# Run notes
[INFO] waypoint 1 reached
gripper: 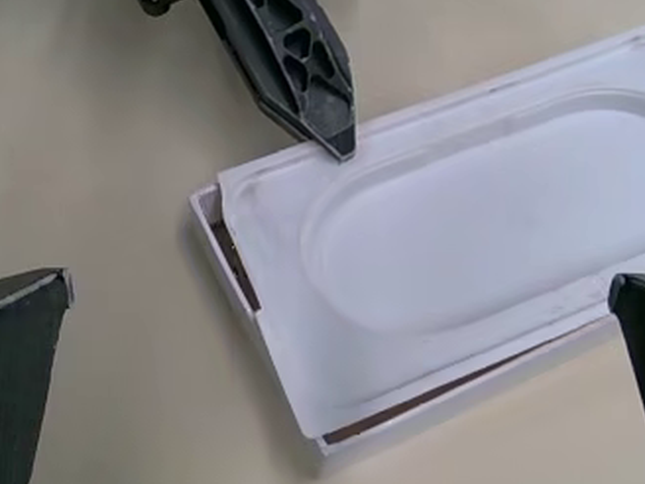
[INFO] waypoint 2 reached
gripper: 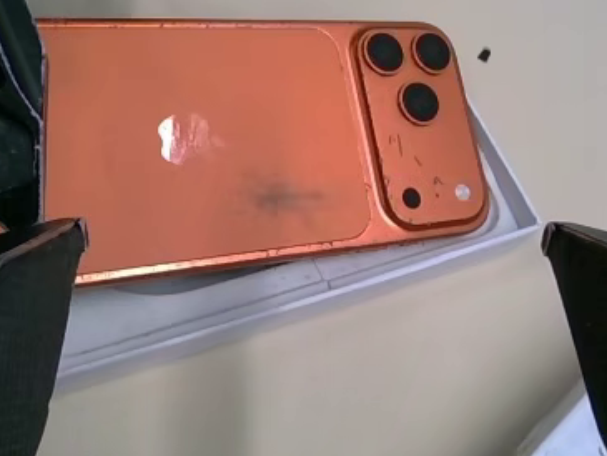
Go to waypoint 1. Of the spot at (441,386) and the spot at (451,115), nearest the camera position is the spot at (441,386).
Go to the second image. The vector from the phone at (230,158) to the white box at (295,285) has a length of 4.5 centimetres.
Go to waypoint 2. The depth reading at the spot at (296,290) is 19.9 centimetres.
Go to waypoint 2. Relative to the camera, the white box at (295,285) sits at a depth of 19.9 centimetres.
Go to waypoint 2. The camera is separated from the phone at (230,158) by 18.0 centimetres.
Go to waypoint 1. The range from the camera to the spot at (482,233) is 22.8 centimetres.
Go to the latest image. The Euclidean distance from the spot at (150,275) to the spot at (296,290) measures 5.1 centimetres.
